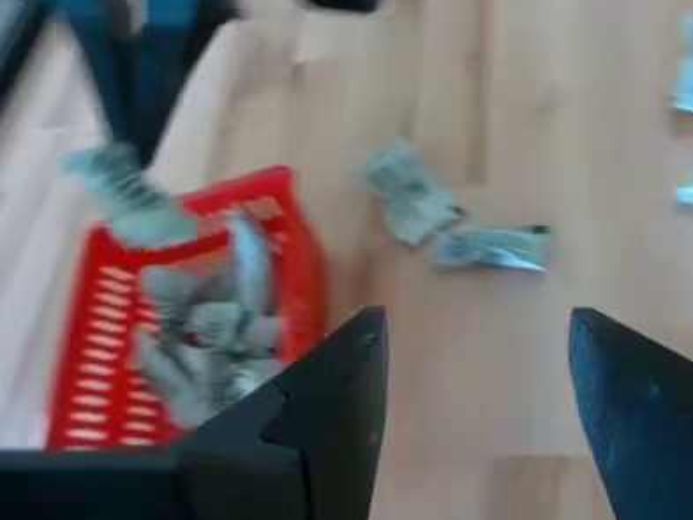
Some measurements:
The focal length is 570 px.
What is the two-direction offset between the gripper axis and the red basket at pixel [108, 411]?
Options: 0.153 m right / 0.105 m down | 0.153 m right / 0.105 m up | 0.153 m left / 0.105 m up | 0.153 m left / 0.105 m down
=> 0.153 m left / 0.105 m down
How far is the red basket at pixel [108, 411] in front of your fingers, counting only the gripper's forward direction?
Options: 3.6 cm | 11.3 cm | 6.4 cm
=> 11.3 cm
